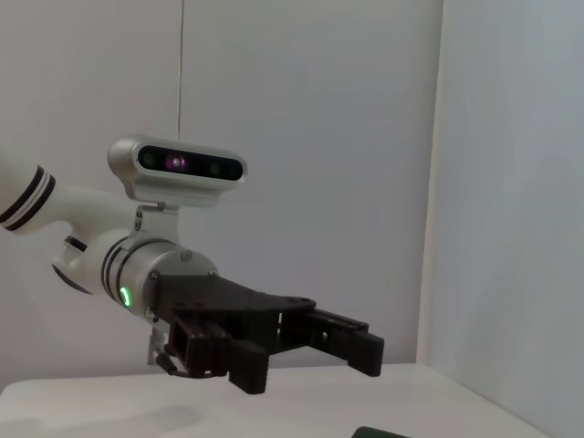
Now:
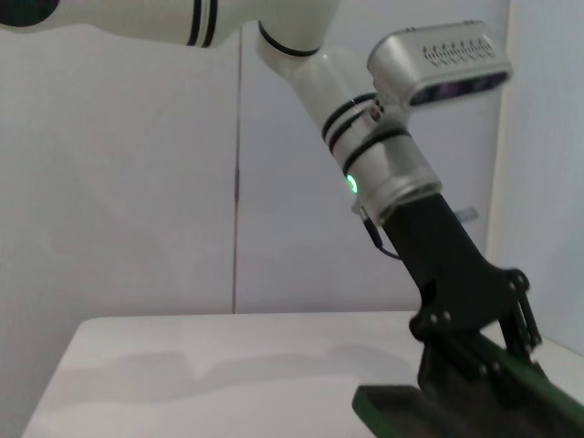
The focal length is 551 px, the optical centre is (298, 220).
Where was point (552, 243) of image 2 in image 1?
[477, 299]
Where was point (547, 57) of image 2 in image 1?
[468, 124]
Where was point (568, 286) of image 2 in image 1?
[493, 342]
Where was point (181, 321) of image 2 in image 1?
[111, 384]
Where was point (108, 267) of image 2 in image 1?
[36, 329]
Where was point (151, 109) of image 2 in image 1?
[85, 169]
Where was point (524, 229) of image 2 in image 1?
[452, 285]
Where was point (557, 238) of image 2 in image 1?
[481, 295]
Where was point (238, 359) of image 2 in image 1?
[166, 424]
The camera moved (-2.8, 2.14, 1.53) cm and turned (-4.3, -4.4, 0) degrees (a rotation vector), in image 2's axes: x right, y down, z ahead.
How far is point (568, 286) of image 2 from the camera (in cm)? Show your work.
Match in image 1: (493, 342)
Lens distortion: small
With the camera's turn undone = (493, 342) rotated by (4.3, 4.4, 0) degrees = (539, 302)
Parallax in x = 539 - 568 = -29 px
Pixels from centre = 539 - 298 = 241 px
Depth = (focal length * move right - pixels from centre * move ahead) / parallax = (551 * (-2.8) - 241 * 1.53) / (-29) = (-1542.8 - 368.73) / (-29) = -1911.53 / (-29) = 65.9 cm
